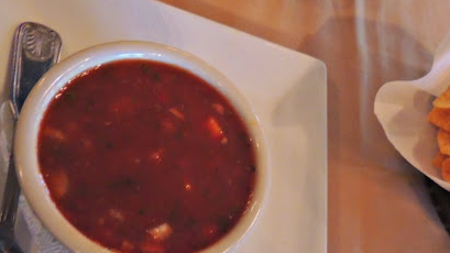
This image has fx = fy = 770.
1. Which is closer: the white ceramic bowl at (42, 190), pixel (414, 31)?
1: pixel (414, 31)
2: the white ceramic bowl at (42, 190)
2
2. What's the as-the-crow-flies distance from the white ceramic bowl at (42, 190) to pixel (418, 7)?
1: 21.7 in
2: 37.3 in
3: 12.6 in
3
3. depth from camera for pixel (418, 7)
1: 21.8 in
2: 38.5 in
1
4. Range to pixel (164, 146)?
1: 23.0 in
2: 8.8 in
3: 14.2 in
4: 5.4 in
3
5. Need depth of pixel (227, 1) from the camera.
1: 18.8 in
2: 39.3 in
1
